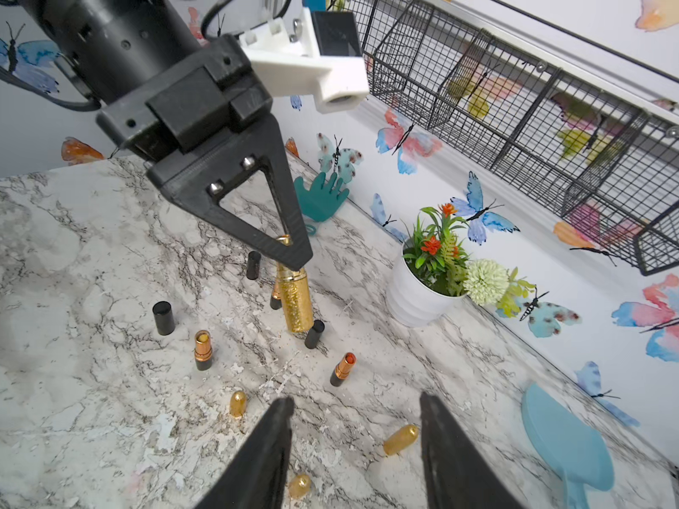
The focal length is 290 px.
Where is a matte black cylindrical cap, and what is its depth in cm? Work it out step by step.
Position in the image: (164, 317)
Edges: (160, 301), (168, 334)
Apparent span = √((168 - 160)² + (334 - 301)²) = 34 px
Actual span ≈ 4.5 cm
Depth = focal length · actual span / apparent span = 290 · 4.5 / 34 = 38.4 cm
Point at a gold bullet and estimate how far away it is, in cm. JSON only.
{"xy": [404, 437], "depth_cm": 33.3}
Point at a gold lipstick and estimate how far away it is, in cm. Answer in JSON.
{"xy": [203, 350], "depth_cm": 33.1}
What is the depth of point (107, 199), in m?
0.482
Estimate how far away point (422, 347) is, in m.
0.498
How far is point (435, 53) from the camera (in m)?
0.495
